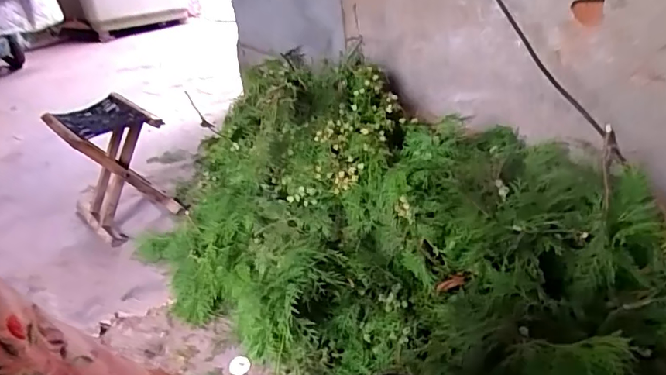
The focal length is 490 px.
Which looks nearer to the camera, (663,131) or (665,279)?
(665,279)

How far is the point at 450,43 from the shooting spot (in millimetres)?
1195

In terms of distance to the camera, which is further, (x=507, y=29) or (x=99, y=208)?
(x=99, y=208)

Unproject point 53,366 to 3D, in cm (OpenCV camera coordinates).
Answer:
(-13.2, 8.4, 23.3)

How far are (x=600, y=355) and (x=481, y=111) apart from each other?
750 mm

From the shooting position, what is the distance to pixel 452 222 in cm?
91.6

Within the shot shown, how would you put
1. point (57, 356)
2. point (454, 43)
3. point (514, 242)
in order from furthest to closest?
1. point (454, 43)
2. point (514, 242)
3. point (57, 356)

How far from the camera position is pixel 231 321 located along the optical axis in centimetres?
111.7

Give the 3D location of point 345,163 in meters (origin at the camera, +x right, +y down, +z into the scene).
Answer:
(0.026, -0.054, 1.086)

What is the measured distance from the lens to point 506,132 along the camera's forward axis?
1127mm

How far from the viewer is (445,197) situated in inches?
35.62

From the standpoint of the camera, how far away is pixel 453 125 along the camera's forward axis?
3.479 ft

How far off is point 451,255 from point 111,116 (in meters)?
1.032

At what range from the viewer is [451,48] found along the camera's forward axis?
3.945 feet

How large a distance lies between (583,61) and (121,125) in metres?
1.179

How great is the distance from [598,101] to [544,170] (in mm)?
174

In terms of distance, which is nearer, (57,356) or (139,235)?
(57,356)

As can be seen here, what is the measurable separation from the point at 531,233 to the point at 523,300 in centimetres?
13.1

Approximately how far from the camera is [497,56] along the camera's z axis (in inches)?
44.56

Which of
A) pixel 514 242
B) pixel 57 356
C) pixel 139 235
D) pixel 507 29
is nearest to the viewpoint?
pixel 57 356

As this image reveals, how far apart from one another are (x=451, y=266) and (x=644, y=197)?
0.356 m

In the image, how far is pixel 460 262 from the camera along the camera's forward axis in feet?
3.117

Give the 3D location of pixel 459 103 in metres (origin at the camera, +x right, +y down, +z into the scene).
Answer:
(0.317, -0.211, 1.240)
